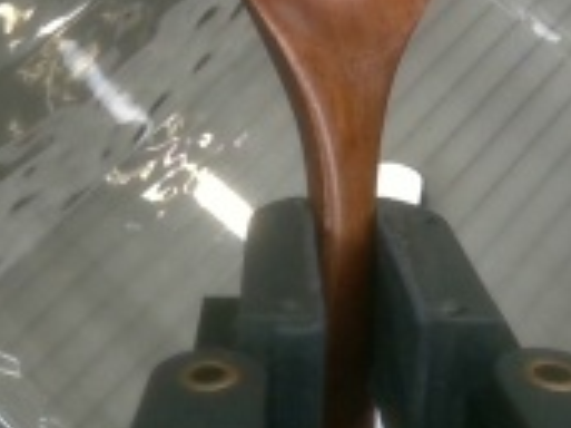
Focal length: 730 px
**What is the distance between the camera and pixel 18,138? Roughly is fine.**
approximately 18cm

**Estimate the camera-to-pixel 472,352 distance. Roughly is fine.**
approximately 7cm

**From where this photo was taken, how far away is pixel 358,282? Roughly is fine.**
approximately 9cm

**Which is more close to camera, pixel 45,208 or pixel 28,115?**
pixel 28,115

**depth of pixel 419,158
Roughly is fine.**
approximately 23cm

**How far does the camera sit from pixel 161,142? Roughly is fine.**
approximately 23cm

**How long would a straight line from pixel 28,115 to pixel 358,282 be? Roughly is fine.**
approximately 12cm

